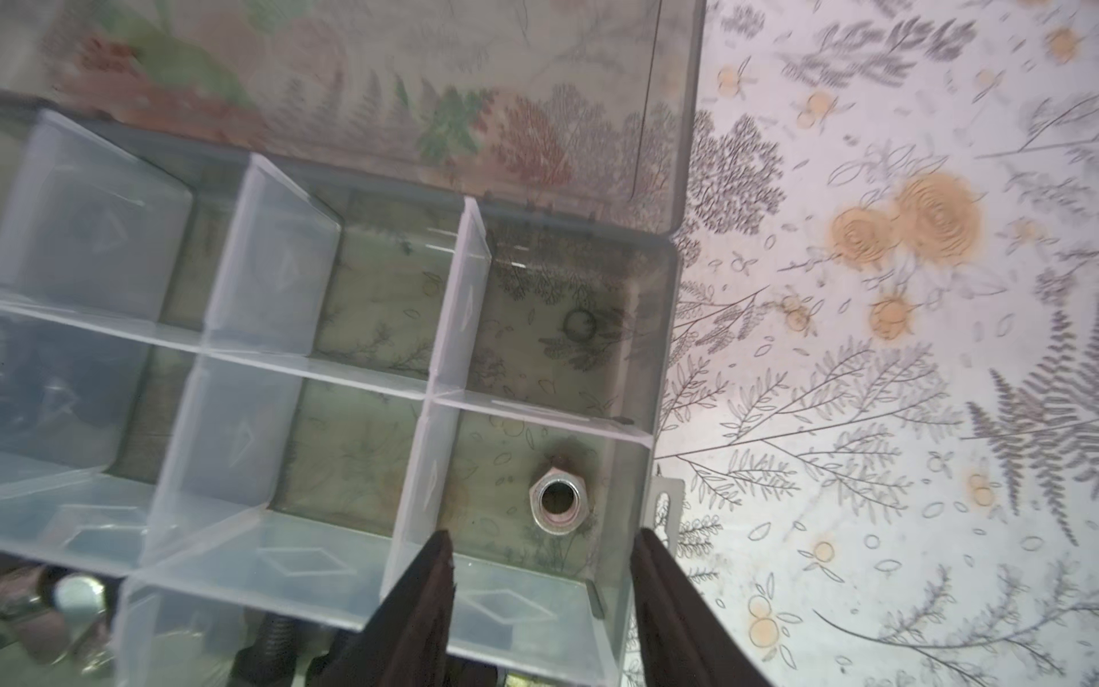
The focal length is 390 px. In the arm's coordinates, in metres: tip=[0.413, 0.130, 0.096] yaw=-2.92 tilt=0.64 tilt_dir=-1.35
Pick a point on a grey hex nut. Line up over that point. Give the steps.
Grey hex nut: pixel (558, 490)
Spot straight below the gripper: (539, 496)
Offset right in the picture ≈ 0.008 m
Offset up in the picture ≈ 0.000 m
Picture right, in the arm's axes = (cos(yaw), sin(yaw)) = (cos(-2.92), sin(-2.92)) = (-0.976, -0.220)
Picture up, in the arm's axes = (-sin(yaw), cos(yaw)) = (0.220, -0.976)
Move = offset right · picture right + offset up · picture up = 0.008 · (-0.976, -0.220) + 0.000 · (0.220, -0.976) = (-0.008, -0.002) m
Target = tip + move = (0.413, 0.130) + (-0.008, -0.002) = (0.405, 0.128) m
Length of the move = √((-0.008)² + (-0.002)²) = 0.008 m
Lined up before moving (within 0.02 m)? 0.008 < 0.02, so yes
